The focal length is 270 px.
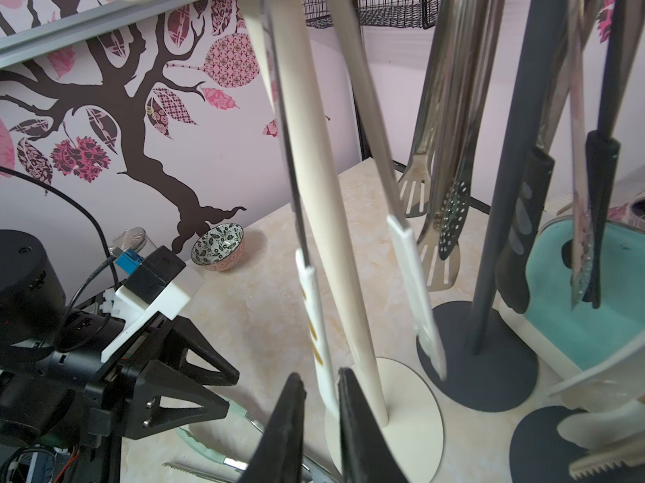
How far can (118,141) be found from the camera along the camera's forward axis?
53.2 centimetres

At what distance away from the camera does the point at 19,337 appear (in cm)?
21.0

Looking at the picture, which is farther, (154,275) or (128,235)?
(128,235)

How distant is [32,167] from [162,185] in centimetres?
20.7

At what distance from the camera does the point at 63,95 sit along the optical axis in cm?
46.4

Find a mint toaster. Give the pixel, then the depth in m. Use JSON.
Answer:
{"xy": [614, 292], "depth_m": 0.238}

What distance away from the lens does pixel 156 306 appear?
212mm

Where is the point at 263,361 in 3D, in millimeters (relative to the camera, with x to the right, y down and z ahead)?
(-94, 175, 432)

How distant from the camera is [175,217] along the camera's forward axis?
0.658 metres

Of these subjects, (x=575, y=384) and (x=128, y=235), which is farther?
(x=128, y=235)

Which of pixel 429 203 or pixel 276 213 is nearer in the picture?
pixel 429 203

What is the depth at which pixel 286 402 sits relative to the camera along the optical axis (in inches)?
3.16

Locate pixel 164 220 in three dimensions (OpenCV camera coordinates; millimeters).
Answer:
(-381, -48, 649)

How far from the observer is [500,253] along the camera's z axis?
0.236 meters

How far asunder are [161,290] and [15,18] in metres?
0.529

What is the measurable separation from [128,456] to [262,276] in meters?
0.312

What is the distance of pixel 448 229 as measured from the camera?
0.195 meters

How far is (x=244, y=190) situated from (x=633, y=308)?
69.1cm
